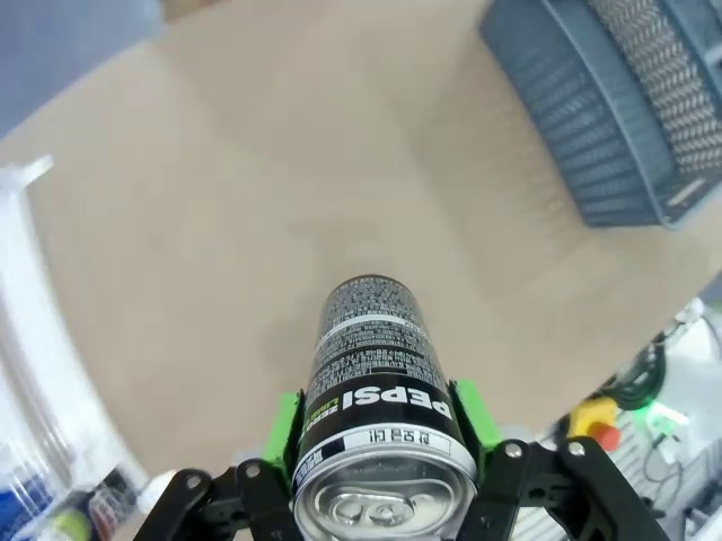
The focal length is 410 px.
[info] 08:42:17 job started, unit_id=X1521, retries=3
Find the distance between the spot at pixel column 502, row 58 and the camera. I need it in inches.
15.1 inches.
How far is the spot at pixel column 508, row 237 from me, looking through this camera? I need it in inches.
I'd estimate 15.8 inches.
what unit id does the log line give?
the unit id in the log line is X1521.
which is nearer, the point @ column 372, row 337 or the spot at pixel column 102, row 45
The point @ column 372, row 337 is closer to the camera.
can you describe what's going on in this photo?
a gripper with black arms and bright green pads is holding a drink can over a plain beige surface. there's a blue-grey plastic basket at the top right, and some clutter with cables and a yellow and red object at the lower right. more colorful items sit in the bottom left corner.
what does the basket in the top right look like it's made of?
blue-grey plastic
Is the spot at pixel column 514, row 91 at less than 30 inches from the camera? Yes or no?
Yes
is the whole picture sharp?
no, the text on the held item is fairly readable but the surroundings look soft and blurry.
